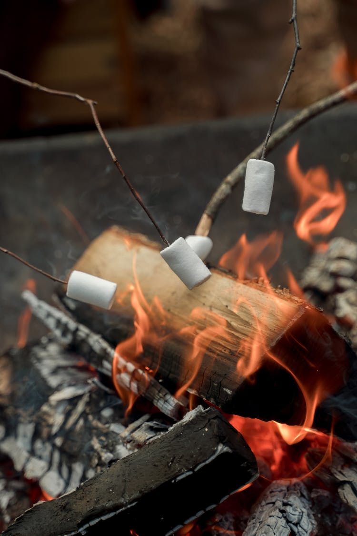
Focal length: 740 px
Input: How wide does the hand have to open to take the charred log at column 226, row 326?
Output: 9.1cm.
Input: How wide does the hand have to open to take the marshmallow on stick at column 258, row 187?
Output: 2.2cm.
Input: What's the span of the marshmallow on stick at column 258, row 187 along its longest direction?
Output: 4.1cm.
